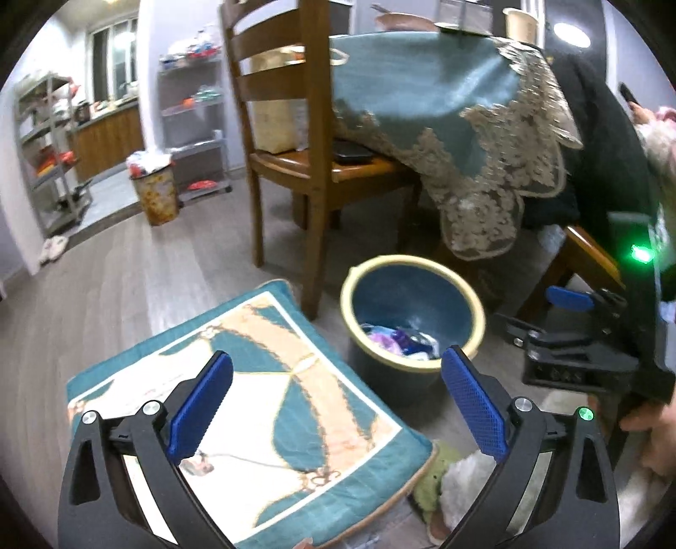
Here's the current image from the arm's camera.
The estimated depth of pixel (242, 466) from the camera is 251 millimetres.
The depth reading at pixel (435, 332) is 572 millimetres.
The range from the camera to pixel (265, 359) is 377 millimetres.
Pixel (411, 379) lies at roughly 391 millimetres from the camera.
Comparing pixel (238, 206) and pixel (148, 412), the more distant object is pixel (238, 206).
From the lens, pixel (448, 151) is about 436 millimetres away.
